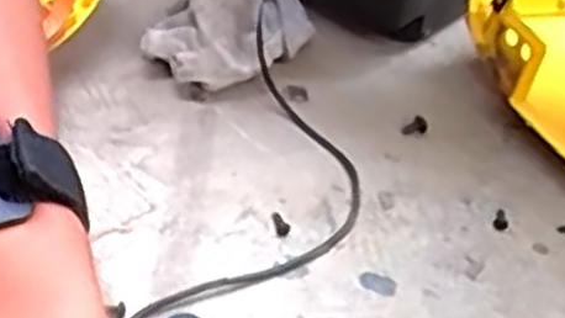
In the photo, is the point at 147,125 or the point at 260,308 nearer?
the point at 260,308

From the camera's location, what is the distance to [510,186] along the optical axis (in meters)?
0.597

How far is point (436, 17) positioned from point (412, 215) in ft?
0.564

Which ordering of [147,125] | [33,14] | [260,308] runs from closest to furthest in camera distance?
[33,14] < [260,308] < [147,125]

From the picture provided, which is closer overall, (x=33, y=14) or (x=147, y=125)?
(x=33, y=14)

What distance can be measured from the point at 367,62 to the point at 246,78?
4.01 inches

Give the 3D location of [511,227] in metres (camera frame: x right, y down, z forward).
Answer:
(0.132, 0.039, 0.566)

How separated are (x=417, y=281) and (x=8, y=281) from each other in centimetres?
32.0

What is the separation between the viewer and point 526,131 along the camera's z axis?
61.6 centimetres

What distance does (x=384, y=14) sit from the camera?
0.641m

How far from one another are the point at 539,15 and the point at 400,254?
0.243 m

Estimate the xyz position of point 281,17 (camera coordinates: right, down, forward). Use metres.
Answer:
(-0.001, -0.100, 0.651)

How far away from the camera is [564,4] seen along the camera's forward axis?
687mm

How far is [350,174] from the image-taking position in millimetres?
585

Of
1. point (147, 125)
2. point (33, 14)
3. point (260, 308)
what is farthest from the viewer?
point (147, 125)

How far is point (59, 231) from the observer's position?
0.264 meters

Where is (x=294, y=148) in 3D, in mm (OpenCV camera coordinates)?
(7, -7, 601)

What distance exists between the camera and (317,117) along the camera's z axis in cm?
62.2

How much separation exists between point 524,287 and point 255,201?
15.6 centimetres

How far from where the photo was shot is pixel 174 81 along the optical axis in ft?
2.045

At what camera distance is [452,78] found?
2.204ft

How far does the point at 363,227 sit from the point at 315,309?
7.4 centimetres
